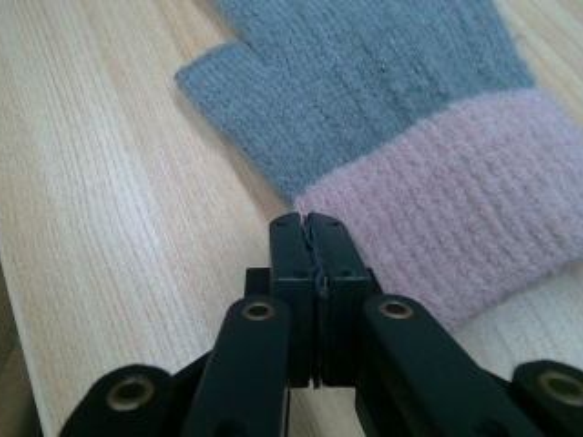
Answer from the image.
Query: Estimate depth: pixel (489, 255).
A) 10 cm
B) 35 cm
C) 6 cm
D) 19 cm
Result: A
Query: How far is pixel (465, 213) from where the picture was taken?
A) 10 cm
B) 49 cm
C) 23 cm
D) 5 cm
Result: A
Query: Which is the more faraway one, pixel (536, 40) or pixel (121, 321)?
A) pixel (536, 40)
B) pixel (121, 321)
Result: A
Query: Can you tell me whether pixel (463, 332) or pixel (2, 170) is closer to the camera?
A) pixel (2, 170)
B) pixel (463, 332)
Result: B
